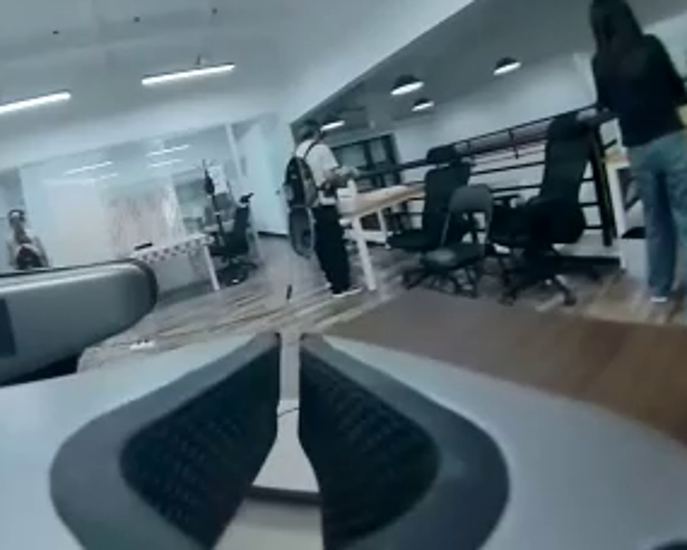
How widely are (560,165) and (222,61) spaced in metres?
4.57

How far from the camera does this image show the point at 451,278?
2.79 metres

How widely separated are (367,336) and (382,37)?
3268 mm

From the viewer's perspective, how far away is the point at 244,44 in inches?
178.32

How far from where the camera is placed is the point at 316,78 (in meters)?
4.29

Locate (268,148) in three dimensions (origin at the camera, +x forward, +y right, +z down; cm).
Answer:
(520.2, -112.2, -189.0)

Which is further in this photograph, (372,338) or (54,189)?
(54,189)

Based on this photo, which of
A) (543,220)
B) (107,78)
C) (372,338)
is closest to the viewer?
(372,338)

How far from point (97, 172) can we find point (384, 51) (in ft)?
13.14

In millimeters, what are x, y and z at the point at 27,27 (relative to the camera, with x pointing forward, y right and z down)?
(2443, -3455, -2477)

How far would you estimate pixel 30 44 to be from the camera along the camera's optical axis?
2773 mm

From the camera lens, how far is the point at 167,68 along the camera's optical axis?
4180 millimetres

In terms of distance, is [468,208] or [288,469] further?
[468,208]

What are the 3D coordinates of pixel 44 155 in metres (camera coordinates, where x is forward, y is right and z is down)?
(3.719, -3.984, -1.363)

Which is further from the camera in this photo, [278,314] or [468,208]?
[278,314]

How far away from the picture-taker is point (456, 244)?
2.53 meters

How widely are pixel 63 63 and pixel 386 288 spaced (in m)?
4.82

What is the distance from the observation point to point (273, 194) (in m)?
5.38

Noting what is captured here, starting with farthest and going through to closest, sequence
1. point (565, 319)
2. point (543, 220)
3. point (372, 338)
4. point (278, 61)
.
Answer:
point (278, 61), point (543, 220), point (372, 338), point (565, 319)

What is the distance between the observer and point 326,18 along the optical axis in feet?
11.66

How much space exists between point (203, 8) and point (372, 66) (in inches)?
89.02

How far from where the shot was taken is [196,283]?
5.04 meters

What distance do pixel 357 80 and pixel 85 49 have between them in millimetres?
3411
